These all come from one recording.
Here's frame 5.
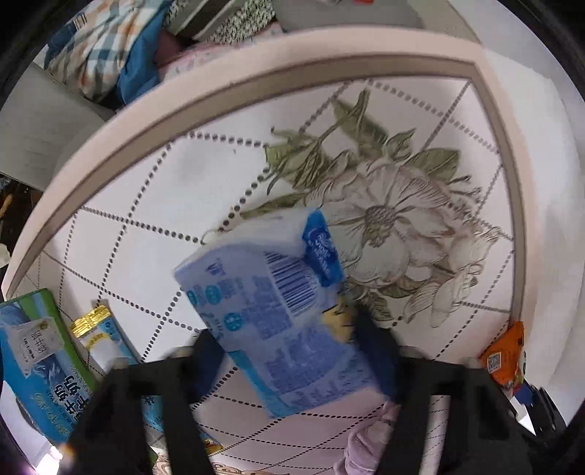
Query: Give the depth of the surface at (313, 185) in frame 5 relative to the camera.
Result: Around 9.3 cm
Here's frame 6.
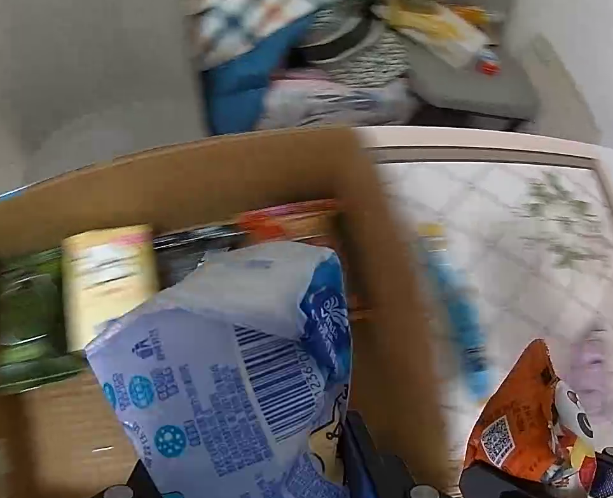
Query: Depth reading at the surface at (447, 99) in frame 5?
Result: Around 8.4 cm
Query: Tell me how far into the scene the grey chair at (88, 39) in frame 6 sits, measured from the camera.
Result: Around 52.2 cm
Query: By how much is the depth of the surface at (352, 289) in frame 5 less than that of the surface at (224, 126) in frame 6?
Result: 74.3 cm
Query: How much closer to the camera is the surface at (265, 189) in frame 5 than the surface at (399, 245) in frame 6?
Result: 14.7 cm
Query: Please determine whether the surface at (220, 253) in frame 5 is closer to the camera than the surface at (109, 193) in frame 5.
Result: Yes
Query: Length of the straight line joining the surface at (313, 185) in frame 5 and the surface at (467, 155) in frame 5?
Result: Around 9.1 cm
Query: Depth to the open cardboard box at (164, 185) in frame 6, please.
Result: Around 26.6 cm
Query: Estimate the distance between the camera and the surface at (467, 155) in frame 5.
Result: Around 8.9 cm
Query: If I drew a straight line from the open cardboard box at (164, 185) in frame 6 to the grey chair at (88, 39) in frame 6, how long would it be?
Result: Around 48.7 cm
